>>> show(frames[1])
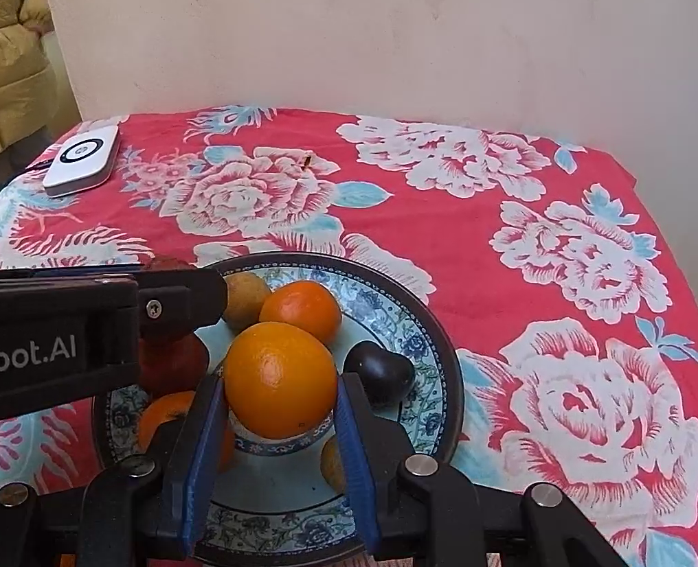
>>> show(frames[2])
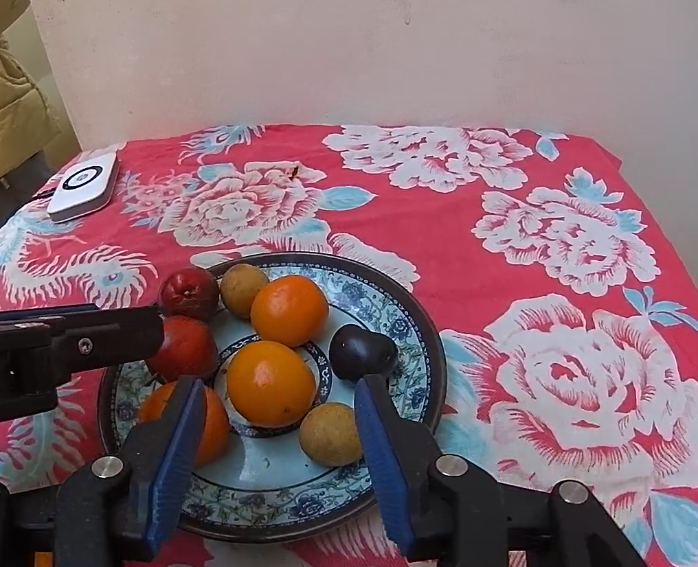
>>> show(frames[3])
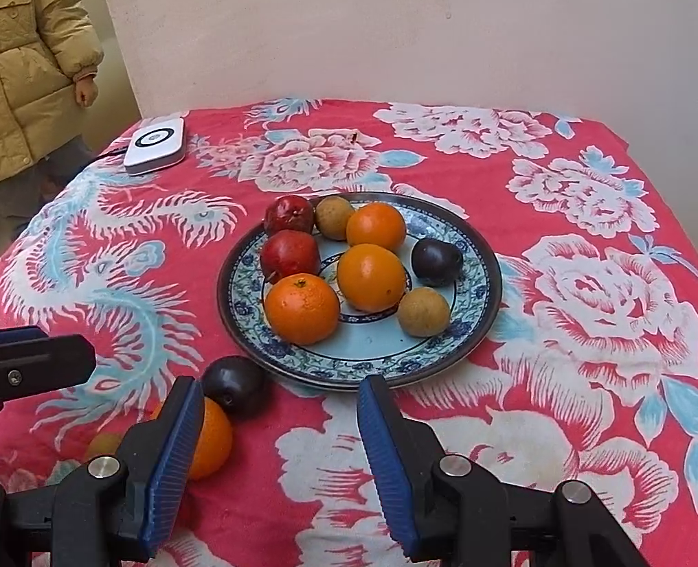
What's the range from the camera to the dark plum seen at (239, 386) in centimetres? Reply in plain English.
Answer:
Its depth is about 16.5 centimeters.
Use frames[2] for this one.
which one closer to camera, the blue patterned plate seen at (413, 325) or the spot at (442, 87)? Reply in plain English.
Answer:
Closer: the blue patterned plate seen at (413, 325)
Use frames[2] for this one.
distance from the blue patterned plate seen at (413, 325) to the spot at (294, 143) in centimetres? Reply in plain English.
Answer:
I'd say 23.1 centimeters.
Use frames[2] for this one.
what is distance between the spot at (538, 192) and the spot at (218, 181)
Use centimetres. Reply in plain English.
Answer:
Approximately 24.6 centimeters.
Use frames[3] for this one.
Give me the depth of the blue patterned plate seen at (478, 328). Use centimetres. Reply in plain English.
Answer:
It's 18.8 centimeters away.
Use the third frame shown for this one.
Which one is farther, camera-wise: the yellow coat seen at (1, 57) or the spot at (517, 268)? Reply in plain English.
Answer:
The yellow coat seen at (1, 57) sits farther back.
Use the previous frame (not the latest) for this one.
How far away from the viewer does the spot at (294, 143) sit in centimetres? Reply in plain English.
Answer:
Roughly 35.2 centimeters from the viewpoint.
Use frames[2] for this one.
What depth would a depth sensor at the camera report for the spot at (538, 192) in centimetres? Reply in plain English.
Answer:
Roughly 28.5 centimeters from the viewpoint.
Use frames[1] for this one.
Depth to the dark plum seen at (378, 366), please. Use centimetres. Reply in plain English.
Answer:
About 15.3 centimeters.
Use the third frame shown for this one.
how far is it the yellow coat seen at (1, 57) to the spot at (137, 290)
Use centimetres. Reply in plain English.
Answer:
78.6 centimeters or so.
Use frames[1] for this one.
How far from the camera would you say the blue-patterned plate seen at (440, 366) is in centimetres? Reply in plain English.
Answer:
The depth is 16.7 centimeters.
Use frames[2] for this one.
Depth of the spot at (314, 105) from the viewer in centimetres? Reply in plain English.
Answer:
Approximately 36.5 centimeters.
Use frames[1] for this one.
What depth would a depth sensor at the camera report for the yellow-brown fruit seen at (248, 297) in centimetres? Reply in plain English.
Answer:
Somewhere near 17.7 centimeters.
